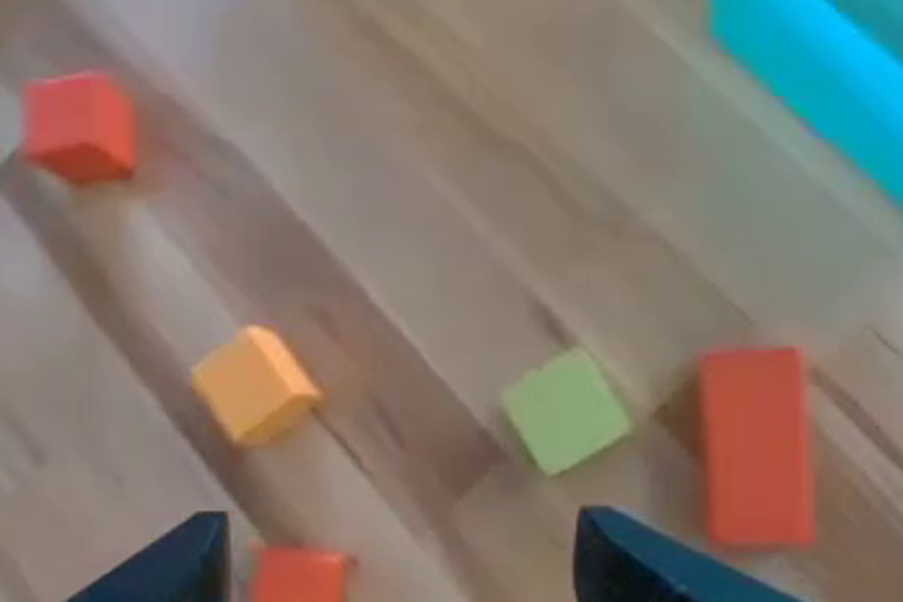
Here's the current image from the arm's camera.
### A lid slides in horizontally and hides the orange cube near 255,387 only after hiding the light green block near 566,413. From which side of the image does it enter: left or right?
right

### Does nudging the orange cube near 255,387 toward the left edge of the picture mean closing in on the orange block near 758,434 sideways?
no

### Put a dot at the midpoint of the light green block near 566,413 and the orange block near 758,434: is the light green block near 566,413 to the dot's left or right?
left

